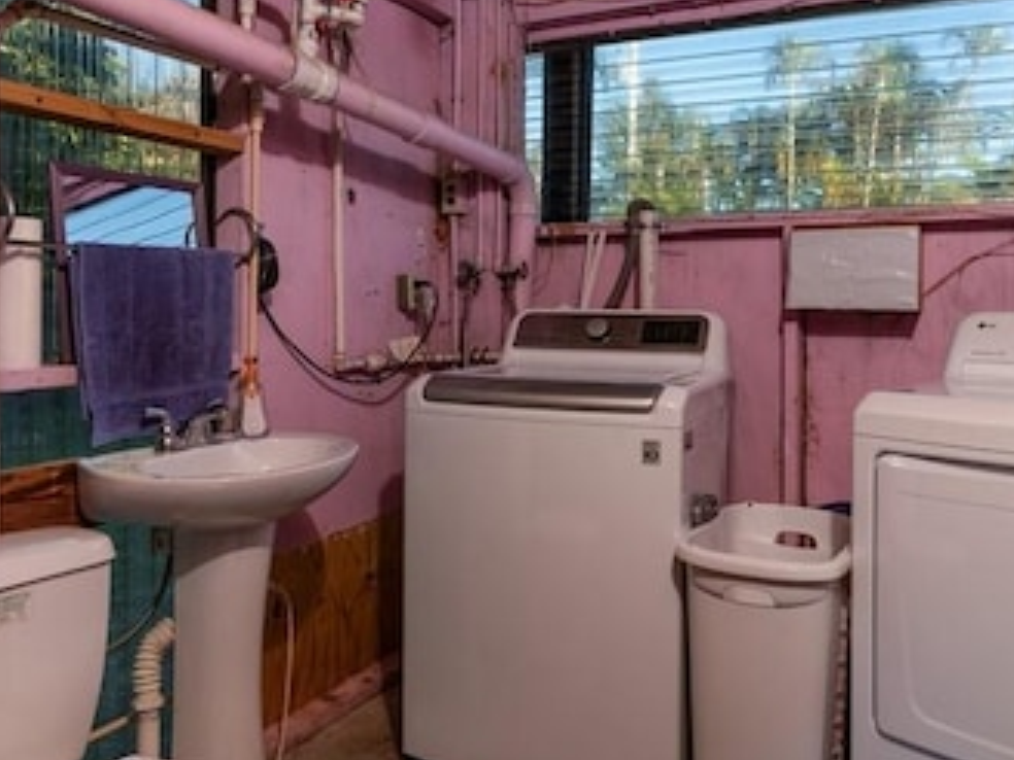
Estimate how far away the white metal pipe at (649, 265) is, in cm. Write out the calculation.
Edge pixels: (648, 208), (647, 310)
Real size: about 31.4 cm
Apparent size = sqrt((648 - 647)^2 + (310 - 208)^2) = 102 px
Focal length: about 880 px
Distance = focal length * real size / apparent size = 880 * 31.4 / 102 = 270.9 cm
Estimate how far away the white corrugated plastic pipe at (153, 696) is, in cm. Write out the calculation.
Edge pixels: (161, 618), (145, 757)
Real size: about 27.2 cm
Apparent size = sqrt((161 - 145)^2 + (757 - 618)^2) = 140 px
Distance = focal length * real size / apparent size = 880 * 27.2 / 140 = 171.0 cm
